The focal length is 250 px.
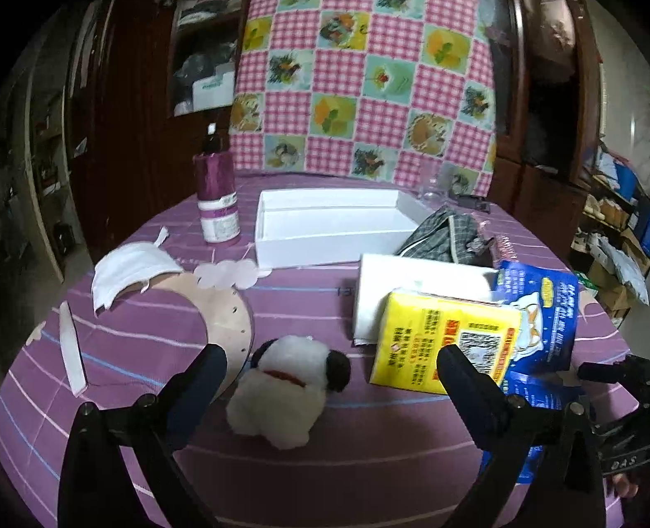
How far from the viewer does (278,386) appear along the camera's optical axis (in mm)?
137

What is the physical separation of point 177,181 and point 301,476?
3.169ft

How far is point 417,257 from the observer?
25.4 cm

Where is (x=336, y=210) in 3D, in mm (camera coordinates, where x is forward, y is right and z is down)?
(451, 20, -98)

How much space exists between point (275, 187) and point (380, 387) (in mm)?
543

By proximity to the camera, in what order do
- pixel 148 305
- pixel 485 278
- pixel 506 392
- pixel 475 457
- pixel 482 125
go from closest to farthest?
pixel 475 457 < pixel 506 392 < pixel 485 278 < pixel 148 305 < pixel 482 125

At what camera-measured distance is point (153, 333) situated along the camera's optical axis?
7.65 inches

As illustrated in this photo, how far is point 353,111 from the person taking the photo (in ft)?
1.833

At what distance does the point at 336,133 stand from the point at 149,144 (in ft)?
2.410

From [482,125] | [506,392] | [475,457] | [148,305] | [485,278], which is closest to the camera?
[475,457]

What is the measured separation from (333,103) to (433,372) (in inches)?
24.88

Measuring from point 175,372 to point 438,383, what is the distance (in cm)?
20.2

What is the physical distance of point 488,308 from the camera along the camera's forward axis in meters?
0.144

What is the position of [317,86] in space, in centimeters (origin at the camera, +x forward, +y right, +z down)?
(52.8, -2.2, -45.3)

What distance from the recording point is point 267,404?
0.130m

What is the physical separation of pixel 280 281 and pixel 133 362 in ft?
0.579

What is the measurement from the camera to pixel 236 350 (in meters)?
0.191

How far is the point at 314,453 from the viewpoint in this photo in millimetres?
124

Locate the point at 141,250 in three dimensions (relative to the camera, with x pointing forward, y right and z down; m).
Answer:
(0.293, -0.263, -0.021)

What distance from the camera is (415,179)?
658 millimetres

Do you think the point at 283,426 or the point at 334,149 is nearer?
the point at 283,426

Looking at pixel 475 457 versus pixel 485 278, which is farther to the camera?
pixel 485 278

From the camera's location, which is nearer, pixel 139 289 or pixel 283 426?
pixel 283 426
